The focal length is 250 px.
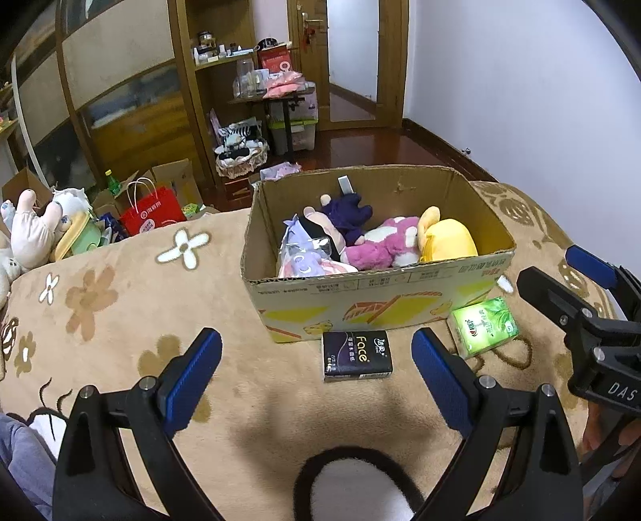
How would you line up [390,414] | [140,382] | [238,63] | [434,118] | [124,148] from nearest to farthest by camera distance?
[140,382]
[390,414]
[238,63]
[124,148]
[434,118]

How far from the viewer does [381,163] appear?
1.440 meters

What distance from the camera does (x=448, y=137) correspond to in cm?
143.4

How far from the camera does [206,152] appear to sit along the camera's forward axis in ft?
3.592

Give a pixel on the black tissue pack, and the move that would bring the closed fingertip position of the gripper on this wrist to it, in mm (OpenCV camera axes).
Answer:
(357, 356), offset (38, 51, 82)

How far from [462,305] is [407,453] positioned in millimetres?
162

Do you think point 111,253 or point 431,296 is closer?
point 431,296

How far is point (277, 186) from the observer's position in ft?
0.873

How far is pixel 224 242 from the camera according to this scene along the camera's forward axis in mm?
349

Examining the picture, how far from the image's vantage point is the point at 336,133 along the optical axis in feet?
5.837

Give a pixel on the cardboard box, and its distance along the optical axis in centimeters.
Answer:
(377, 301), 19.7 centimeters

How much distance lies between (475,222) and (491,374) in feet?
0.569

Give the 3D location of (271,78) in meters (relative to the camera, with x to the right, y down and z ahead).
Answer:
(-0.213, -0.851, 0.904)

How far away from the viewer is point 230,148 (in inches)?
42.54

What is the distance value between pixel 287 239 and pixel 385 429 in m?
0.225

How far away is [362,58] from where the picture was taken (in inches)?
55.03

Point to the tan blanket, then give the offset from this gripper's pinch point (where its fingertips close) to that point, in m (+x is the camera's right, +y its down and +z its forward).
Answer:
[120, 305], offset (-0.296, 0.031, 0.152)

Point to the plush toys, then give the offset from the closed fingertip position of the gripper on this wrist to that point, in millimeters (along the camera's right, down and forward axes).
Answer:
(377,241), offset (69, -59, 146)

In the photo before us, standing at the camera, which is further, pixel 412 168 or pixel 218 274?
pixel 218 274

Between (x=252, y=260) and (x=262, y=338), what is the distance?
100mm

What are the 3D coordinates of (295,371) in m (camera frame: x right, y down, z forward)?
(-0.021, 0.109, 0.229)
